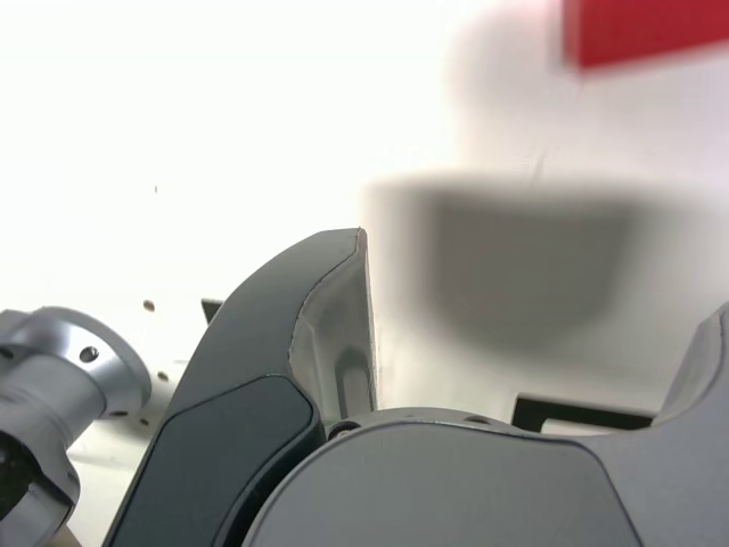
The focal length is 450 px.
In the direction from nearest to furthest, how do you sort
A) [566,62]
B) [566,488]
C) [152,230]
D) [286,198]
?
1. [566,488]
2. [566,62]
3. [286,198]
4. [152,230]

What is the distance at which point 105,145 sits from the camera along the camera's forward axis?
0.228 meters

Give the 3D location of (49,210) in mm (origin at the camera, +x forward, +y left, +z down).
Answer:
(262, 185, -38)

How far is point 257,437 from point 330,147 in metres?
0.157

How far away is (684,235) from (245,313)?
18.6 centimetres

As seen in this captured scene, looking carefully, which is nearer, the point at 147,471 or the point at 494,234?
the point at 147,471

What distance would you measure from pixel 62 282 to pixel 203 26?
0.204 metres

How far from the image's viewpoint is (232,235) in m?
0.240

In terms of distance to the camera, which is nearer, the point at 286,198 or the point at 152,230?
the point at 286,198

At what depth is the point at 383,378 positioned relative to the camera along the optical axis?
0.270 metres

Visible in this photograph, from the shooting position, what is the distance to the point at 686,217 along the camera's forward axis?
18.0cm

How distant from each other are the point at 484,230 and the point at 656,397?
132 millimetres

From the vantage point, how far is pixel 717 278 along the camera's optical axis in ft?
0.625

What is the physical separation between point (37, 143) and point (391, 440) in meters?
0.269

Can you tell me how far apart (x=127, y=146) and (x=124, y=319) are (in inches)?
5.05

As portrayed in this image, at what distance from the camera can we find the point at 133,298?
11.24 inches

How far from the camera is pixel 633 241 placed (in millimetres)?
190

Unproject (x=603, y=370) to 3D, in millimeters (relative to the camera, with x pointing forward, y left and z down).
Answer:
(230, -126, 50)

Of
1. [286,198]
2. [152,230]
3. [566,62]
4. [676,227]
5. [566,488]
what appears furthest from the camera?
[152,230]

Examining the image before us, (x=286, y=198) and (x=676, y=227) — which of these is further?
(x=286, y=198)

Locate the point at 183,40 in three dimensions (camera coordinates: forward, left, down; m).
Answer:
(0.190, 0.076, -0.101)

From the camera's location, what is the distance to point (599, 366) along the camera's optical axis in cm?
22.9

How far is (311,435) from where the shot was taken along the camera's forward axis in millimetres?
66
